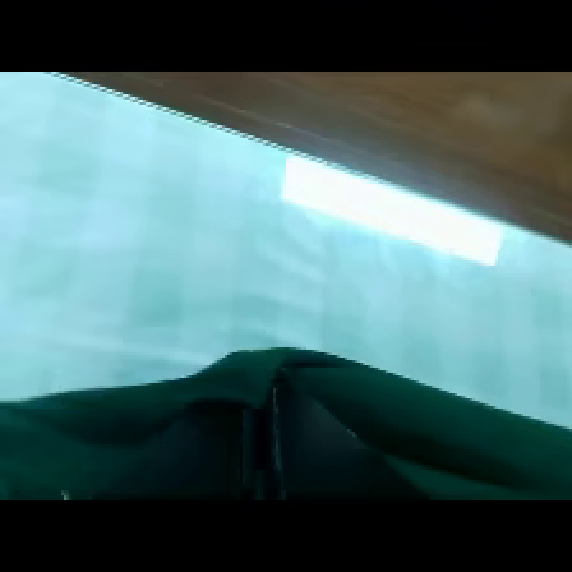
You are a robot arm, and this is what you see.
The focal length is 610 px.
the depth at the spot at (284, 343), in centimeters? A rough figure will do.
47 cm.

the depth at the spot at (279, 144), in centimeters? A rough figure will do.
53 cm.

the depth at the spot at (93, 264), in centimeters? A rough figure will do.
43 cm.

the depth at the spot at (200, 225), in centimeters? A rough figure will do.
47 cm.

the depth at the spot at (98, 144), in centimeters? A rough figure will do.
46 cm.

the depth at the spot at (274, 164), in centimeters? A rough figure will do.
52 cm.

